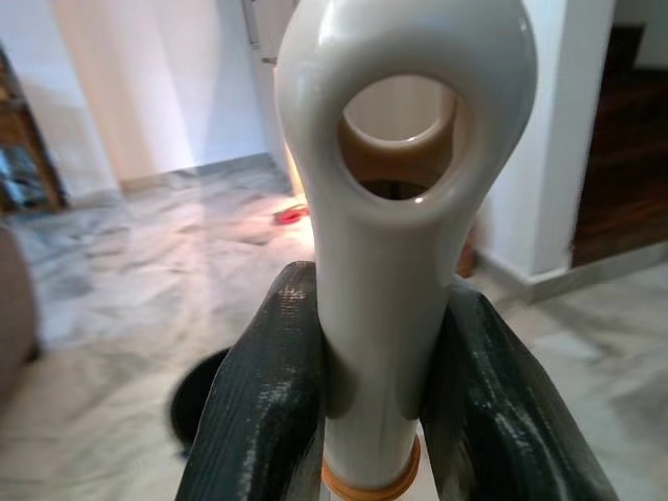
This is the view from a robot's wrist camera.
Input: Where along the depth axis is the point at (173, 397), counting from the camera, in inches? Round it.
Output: Around 30 in.
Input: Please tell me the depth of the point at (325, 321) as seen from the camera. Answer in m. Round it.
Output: The camera is 0.07 m from the point at (325, 321).
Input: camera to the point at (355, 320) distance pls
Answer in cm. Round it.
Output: It's roughly 6 cm from the lens.
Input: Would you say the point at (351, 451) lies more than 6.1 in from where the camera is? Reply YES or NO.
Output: NO
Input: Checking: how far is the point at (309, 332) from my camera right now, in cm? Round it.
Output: Roughly 6 cm.
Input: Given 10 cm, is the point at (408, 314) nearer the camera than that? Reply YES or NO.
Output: YES
